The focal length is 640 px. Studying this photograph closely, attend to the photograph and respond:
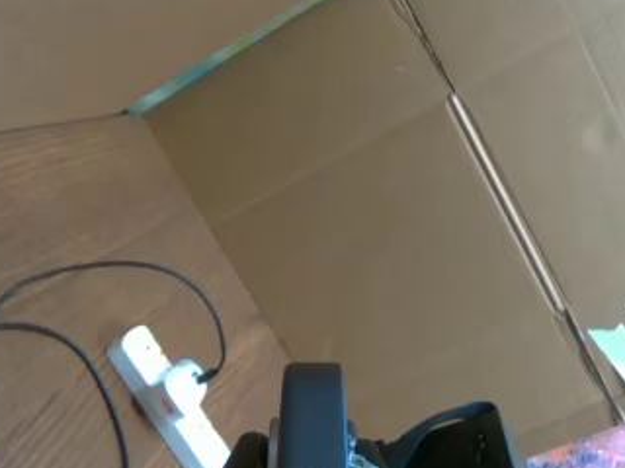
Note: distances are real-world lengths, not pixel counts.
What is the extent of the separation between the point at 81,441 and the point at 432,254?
59.9 cm

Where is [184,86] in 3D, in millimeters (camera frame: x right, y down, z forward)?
(-200, -230, 998)

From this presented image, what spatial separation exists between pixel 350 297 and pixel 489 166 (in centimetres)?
30.0

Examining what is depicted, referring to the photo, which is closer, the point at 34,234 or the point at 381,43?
the point at 34,234

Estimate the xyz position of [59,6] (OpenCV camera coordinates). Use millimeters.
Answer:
(-190, -171, 479)

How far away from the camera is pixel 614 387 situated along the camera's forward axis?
99.3 cm

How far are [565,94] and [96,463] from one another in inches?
30.18

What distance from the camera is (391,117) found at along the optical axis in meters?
0.955

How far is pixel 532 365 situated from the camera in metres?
1.009

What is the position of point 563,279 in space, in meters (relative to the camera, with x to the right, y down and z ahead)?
(0.385, 0.071, 0.968)

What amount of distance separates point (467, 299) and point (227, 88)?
1.641ft

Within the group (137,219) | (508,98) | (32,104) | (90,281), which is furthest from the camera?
(508,98)

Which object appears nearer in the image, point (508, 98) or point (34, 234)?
point (34, 234)

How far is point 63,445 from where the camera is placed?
0.562 meters

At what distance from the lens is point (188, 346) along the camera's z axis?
82.0 cm

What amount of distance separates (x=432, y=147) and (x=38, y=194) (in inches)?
21.76

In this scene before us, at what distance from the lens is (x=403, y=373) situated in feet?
3.449

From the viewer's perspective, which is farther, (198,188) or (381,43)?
(198,188)

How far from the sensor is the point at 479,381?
3.391ft

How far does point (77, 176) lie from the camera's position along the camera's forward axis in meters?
0.780

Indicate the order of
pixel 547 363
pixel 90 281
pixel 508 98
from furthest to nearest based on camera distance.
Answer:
1. pixel 547 363
2. pixel 508 98
3. pixel 90 281

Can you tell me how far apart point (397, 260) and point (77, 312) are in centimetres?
51.5

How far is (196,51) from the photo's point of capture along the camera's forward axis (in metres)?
0.841
